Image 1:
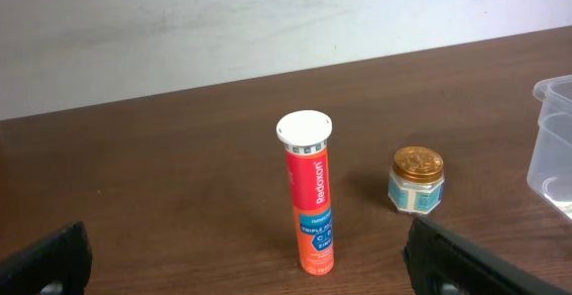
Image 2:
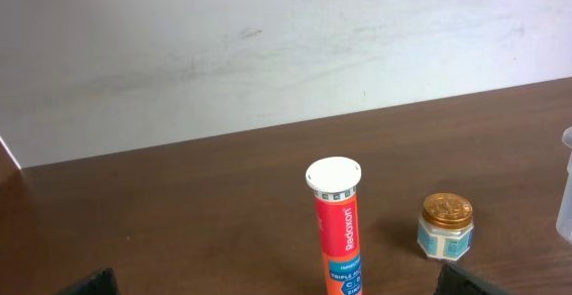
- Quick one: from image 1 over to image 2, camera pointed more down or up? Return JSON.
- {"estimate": "up"}
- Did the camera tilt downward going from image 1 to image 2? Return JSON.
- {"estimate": "no"}
